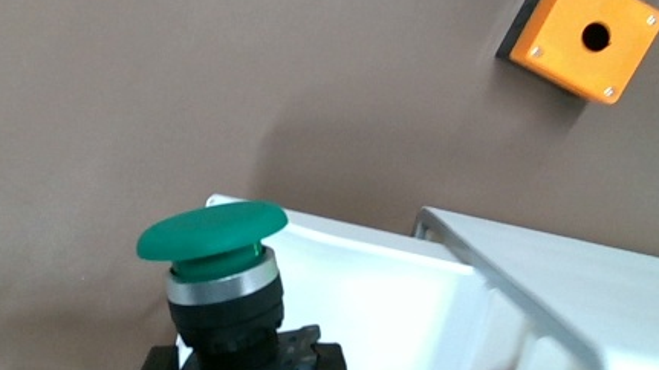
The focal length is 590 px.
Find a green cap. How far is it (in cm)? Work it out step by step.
Position in the image: (210, 242)
Opposite edges: (145, 259), (285, 224)
Size in the image = sqrt((285 - 145)^2 + (259 - 224)^2) = 144 px
True size: about 3.6 cm
Depth = focal length * true size / size in the image = 590 * 3.6 / 144 = 14.8 cm
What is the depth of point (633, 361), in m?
0.243
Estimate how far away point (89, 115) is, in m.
0.489
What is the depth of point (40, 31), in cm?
47.6
